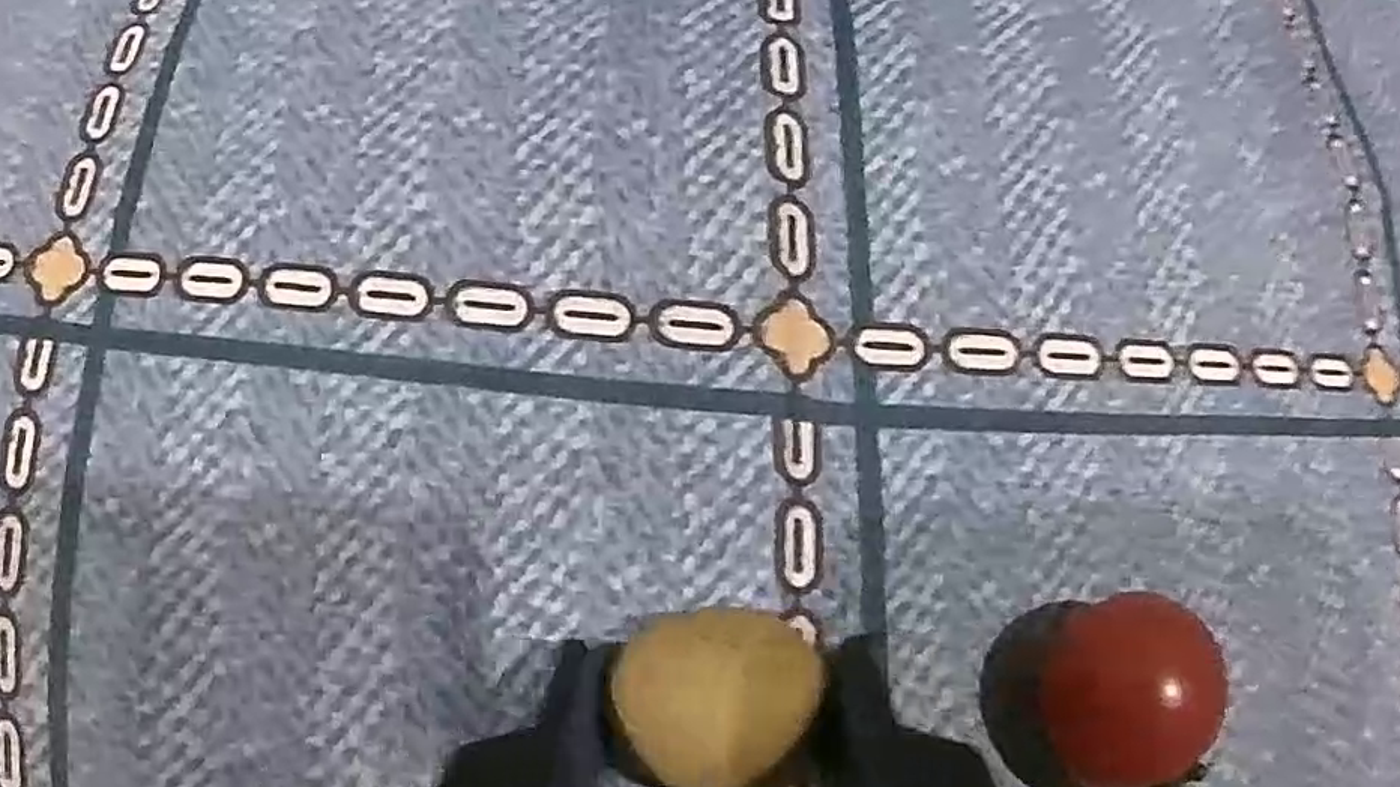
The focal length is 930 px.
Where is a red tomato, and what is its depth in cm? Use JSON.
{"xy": [1130, 693], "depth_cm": 11.4}
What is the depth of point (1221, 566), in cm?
14.2
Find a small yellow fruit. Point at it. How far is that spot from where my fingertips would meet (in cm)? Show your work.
Where the fingertips would meet: pixel (714, 668), depth ~ 13.1 cm
Small yellow fruit: pixel (708, 717), depth ~ 11.0 cm
Ahead = object depth - fingertip depth = 11.0 - 13.1 = -2.1 cm
Right of the fingertips ~ -0.1 cm
Down from the fingertips ~ 0.1 cm
Distance = sqrt(ahead**2 + right**2 + down**2) = sqrt((-2.1)**2 + (-0.1)**2 + 0.1**2) = 2.1 cm
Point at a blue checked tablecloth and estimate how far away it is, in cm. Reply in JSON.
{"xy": [455, 71], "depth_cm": 15.0}
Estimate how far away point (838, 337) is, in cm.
14.5
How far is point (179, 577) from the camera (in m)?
0.121
